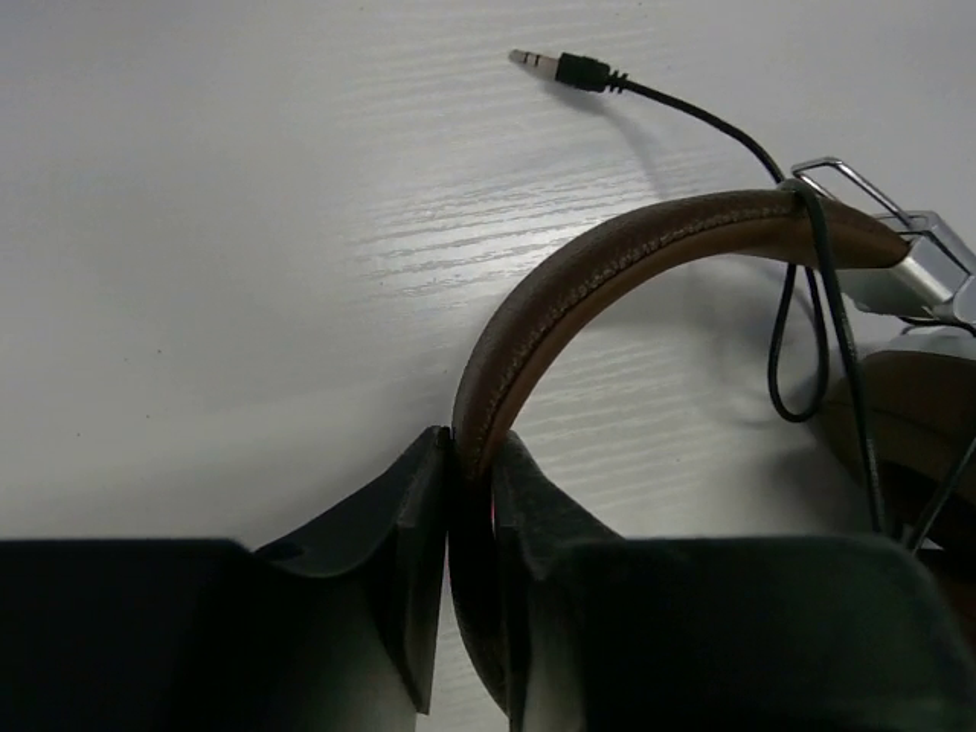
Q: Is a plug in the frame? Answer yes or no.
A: Yes.
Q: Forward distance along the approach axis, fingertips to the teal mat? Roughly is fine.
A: I don't see any teal mat in this image.
